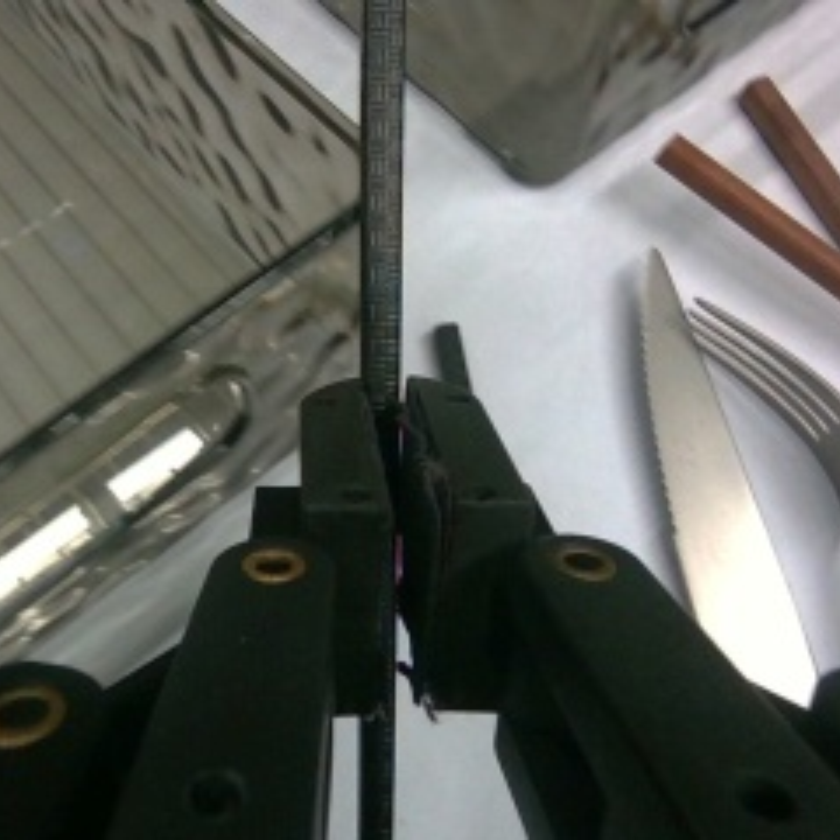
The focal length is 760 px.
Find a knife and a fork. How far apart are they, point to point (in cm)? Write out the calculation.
Knife: pixel (747, 617), depth ≈ 15.9 cm
Fork: pixel (792, 390), depth ≈ 17.2 cm
Difference across the image ≈ 5.2 cm
Depth difference = 17.2 - 15.9 = 1.3 cm
Straight-line distance = √(difference across the image² + depth difference²) = √(5.2² + 1.3²) = 5.4 cm
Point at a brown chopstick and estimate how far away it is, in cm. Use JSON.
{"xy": [782, 131], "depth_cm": 20.5}
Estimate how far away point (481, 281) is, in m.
0.20
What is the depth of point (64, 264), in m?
0.20
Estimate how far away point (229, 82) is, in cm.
14.2
